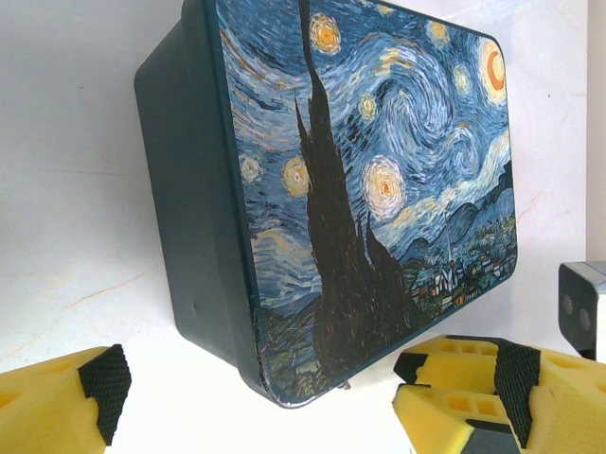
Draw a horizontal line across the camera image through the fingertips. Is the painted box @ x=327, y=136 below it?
No.
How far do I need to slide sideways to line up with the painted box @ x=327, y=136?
6 mm to the right.
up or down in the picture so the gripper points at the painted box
Up.
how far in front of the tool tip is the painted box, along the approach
49 mm.
